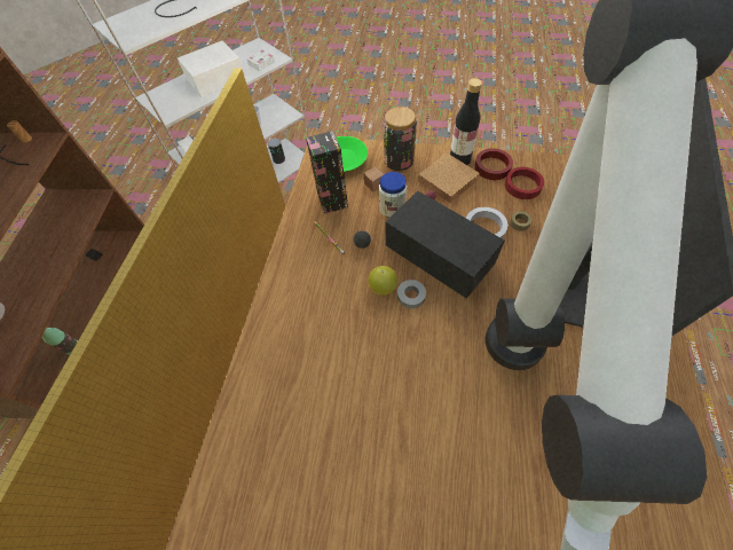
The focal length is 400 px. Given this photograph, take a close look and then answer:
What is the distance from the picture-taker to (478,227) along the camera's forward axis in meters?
0.886

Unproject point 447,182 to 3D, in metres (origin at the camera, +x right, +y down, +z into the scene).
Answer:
(0.211, -0.240, 1.049)

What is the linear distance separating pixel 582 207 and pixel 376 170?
63.5 cm

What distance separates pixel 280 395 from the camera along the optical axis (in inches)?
31.54

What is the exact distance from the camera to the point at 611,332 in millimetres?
353

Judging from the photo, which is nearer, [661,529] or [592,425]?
[592,425]

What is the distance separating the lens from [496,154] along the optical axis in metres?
1.113

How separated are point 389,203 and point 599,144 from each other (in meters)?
0.560

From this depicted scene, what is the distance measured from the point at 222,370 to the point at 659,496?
3.507 feet

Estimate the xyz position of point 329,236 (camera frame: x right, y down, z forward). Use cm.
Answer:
(-9.2, -9.5, 99.8)

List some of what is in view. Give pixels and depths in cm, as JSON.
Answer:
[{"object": "box", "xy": [442, 243], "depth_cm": 86.7}, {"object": "bottle", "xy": [466, 124], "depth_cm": 99.7}]

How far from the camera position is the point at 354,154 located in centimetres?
115.4

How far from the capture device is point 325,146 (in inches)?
35.21

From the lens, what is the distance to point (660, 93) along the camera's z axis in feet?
1.168

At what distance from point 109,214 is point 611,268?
6.769 ft

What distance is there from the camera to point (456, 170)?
1.071 m

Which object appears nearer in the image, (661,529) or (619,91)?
(619,91)

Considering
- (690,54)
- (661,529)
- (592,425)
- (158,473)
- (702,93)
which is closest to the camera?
(592,425)
